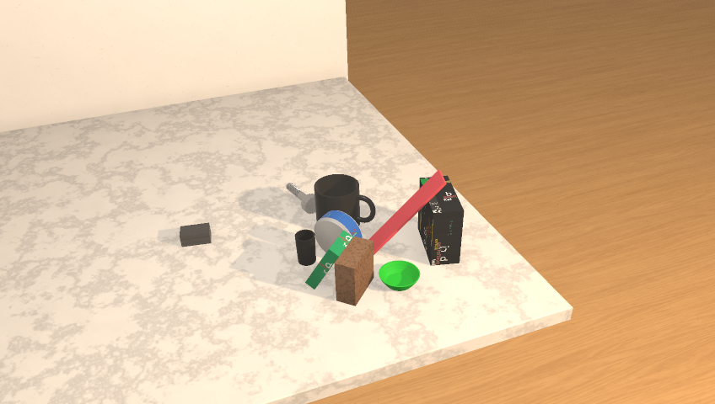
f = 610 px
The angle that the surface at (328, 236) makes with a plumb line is 0 deg.
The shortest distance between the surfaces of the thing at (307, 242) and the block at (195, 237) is 0.175 m.
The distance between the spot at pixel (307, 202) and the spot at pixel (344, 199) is 0.111 m.
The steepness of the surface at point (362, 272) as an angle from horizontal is 90 deg.
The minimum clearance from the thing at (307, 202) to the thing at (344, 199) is 0.014 m.
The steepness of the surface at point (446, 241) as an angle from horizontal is 90 deg.
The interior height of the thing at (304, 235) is 0.053 m.
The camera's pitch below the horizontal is 33 deg.
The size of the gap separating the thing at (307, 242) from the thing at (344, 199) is 0.067 m.
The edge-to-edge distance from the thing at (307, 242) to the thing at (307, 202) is 0.122 m.
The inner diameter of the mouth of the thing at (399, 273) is 0.066 m.
